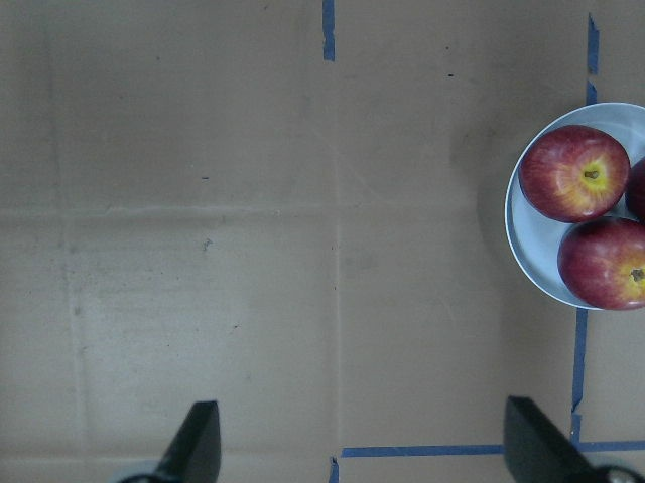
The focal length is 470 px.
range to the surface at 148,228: 43.2 cm
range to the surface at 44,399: 45.0 cm
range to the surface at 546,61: 41.5 cm
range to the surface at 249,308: 44.1 cm
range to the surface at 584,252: 38.5 cm
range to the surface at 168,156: 42.4 cm
